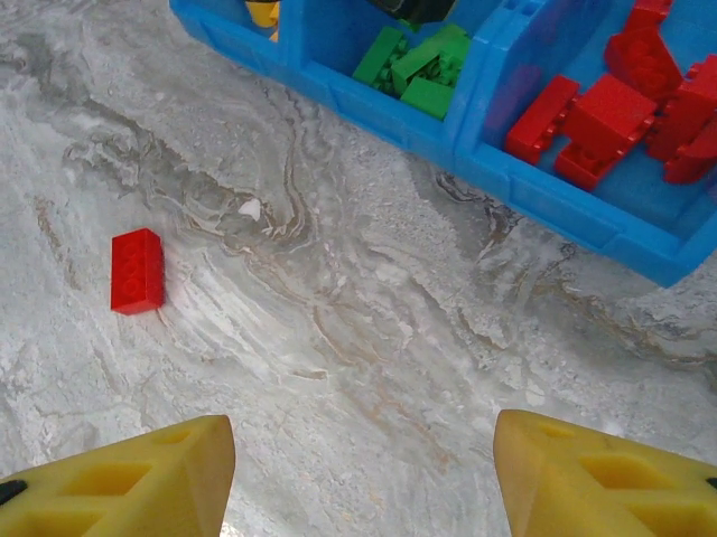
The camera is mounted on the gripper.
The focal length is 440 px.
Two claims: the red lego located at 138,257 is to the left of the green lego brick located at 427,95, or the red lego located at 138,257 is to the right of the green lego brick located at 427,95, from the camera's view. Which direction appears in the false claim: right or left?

right

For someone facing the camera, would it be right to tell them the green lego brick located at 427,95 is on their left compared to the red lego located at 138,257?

yes

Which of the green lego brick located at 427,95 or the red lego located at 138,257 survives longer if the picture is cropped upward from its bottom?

the green lego brick

